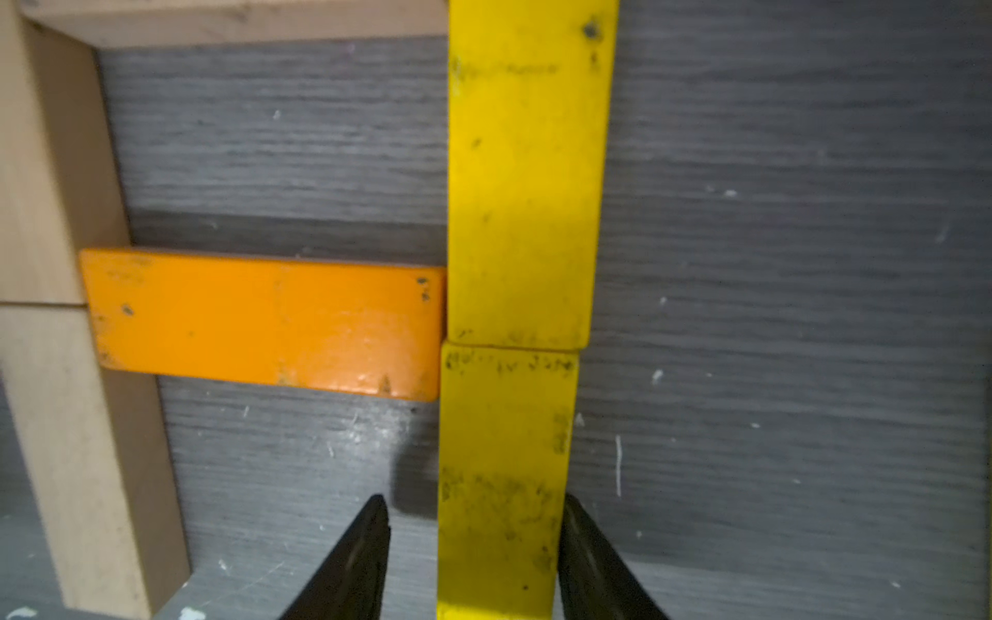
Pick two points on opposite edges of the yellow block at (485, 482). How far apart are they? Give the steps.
Physical size ≈ 2.8 cm
Opposite edges: (439, 481), (565, 484)
Size in the image = sqrt((565 - 439)^2 + (484 - 481)^2) = 126 px
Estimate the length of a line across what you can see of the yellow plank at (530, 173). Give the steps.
Physical size ≈ 2.8 cm
Opposite edges: (449, 172), (602, 175)
Size in the image = sqrt((602 - 449)^2 + (175 - 172)^2) = 153 px
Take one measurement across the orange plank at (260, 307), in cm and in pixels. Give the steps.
Physical size ≈ 2.9 cm
Opposite edges: (256, 383), (263, 257)
Size in the image = sqrt((263 - 256)^2 + (383 - 257)^2) = 126 px
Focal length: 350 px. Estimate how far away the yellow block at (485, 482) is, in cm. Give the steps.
Distance from the camera = focal length * physical size / size in the image = 350 * 2.8 / 126 = 7.8 cm
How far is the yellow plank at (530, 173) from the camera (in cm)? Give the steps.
Distance from the camera = focal length * physical size / size in the image = 350 * 2.8 / 153 = 6.4 cm
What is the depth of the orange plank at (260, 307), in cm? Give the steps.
Distance from the camera = focal length * physical size / size in the image = 350 * 2.9 / 126 = 8.1 cm
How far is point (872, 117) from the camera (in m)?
0.068
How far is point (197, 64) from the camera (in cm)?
8.1
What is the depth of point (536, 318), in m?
0.068
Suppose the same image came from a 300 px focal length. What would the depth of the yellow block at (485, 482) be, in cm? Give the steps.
Distance from the camera = focal length * physical size / size in the image = 300 * 2.8 / 126 = 6.7 cm
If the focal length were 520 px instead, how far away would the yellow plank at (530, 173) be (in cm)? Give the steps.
Distance from the camera = focal length * physical size / size in the image = 520 * 2.8 / 153 = 9.5 cm
